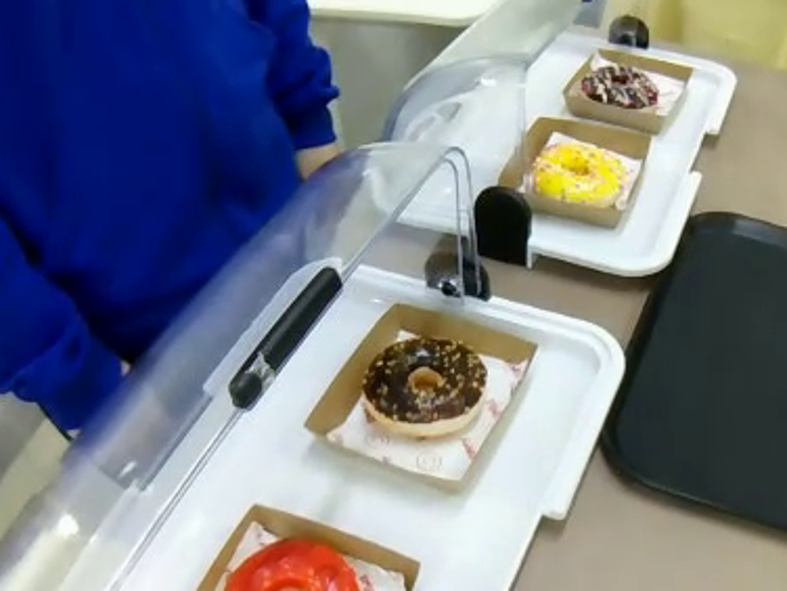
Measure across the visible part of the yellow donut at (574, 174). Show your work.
Real span ≈ 8.9 cm
Edge pixels: (532, 168), (619, 179)
Span in the image = sqrt((619 - 532)^2 + (179 - 168)^2) = 88 px
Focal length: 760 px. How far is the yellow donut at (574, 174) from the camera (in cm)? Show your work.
Distance = focal length * real span / span in the image = 760 * 8.9 / 88 = 76.9 cm
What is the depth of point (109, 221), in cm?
54.0
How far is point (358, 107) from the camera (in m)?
1.34
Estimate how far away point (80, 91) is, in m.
0.47
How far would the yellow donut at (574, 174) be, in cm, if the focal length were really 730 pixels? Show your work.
Distance = focal length * real span / span in the image = 730 * 8.9 / 88 = 73.8 cm
